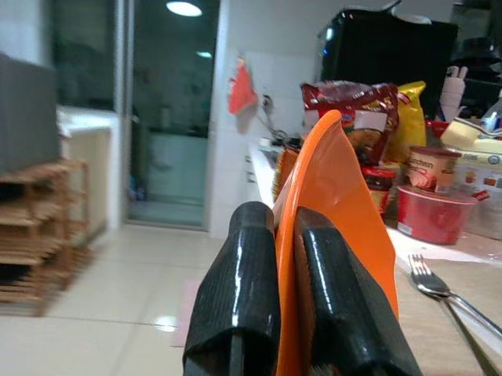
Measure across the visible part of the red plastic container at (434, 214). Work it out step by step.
True size ≈ 8.6 cm
Edge pixels: (432, 242), (437, 195)
Size in pixels = √((437 - 432)² + (242 - 195)²) = 47 px
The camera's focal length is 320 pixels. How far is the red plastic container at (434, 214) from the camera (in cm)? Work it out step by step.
Distance from the camera = focal length · true size / size in pixels = 320 · 8.6 / 47 = 58.6 cm
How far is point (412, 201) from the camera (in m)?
0.579
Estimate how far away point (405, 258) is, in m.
0.482
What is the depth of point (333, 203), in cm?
15.4
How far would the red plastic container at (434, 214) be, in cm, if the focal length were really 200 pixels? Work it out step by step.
Distance from the camera = focal length · true size / size in pixels = 200 · 8.6 / 47 = 36.6 cm
